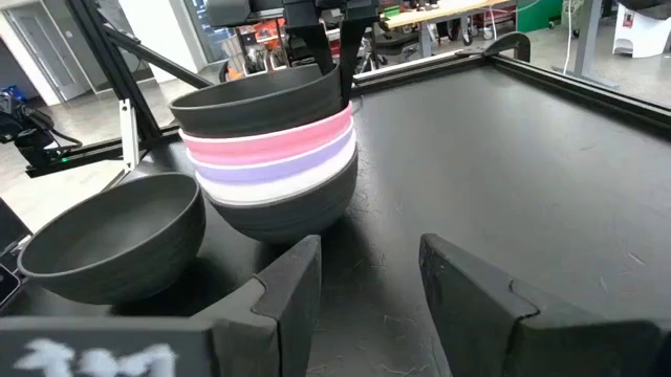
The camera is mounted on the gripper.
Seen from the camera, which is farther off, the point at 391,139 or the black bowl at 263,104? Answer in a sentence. Of the point at 391,139 and the black bowl at 263,104, the more distant from the viewpoint is the point at 391,139.
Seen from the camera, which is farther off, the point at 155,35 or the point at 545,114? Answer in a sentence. Of the point at 155,35 and the point at 545,114, the more distant from the viewpoint is the point at 155,35.
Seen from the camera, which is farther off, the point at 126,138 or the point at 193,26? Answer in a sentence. Of the point at 126,138 and the point at 193,26, the more distant from the viewpoint is the point at 193,26.
